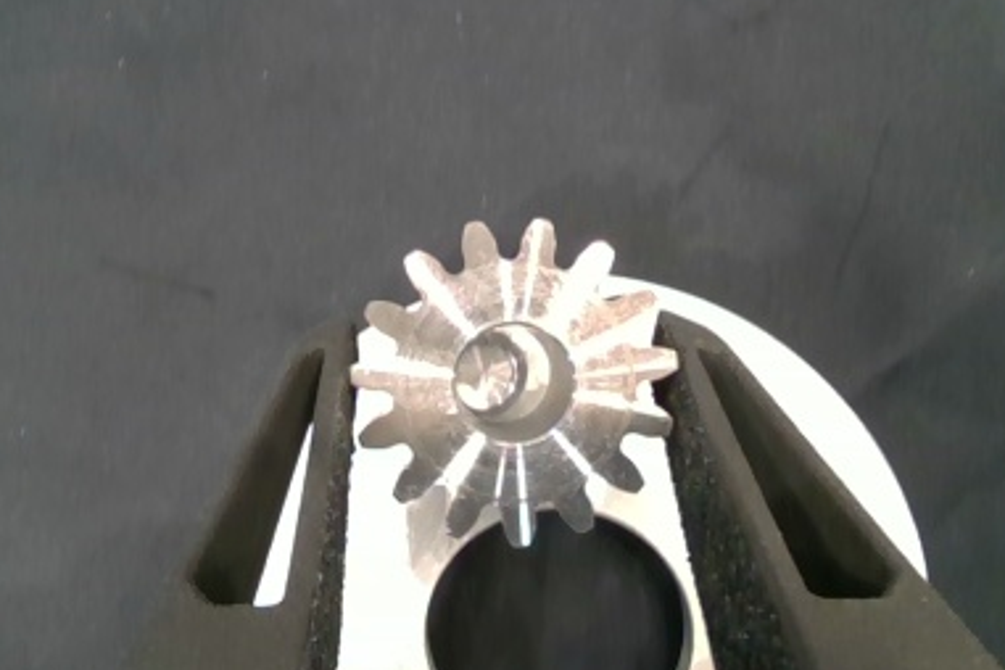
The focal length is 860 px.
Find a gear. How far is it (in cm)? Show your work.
Pixel: (520, 367)
Edge pixels: (496, 505), (533, 222)
Apparent size = sqrt((533 - 496)^2 + (505 - 222)^2) = 285 px
Actual size: about 3.7 cm
Distance from the camera = focal length * actual size / apparent size = 860 * 3.7 / 285 = 11.2 cm
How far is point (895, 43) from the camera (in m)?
0.16
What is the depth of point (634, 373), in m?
0.11
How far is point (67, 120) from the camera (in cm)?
17.4
